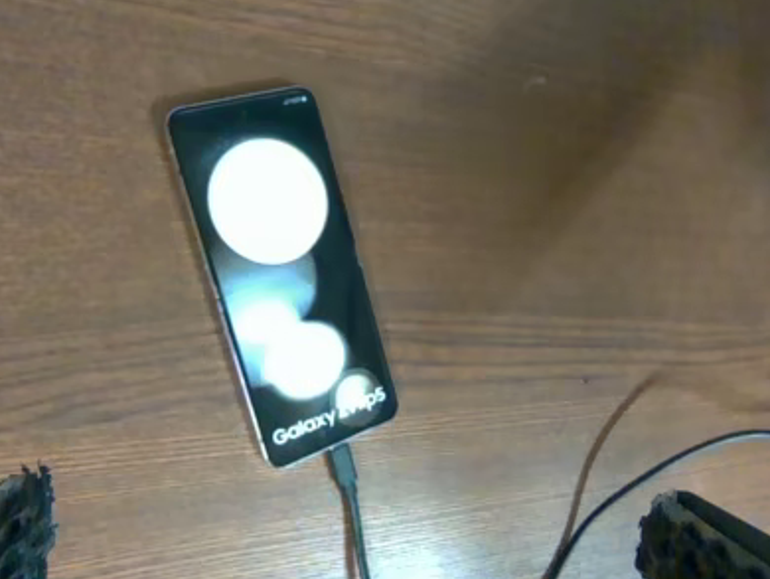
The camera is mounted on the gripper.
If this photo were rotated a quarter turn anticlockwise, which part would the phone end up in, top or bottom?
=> bottom
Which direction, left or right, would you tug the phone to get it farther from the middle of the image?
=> left
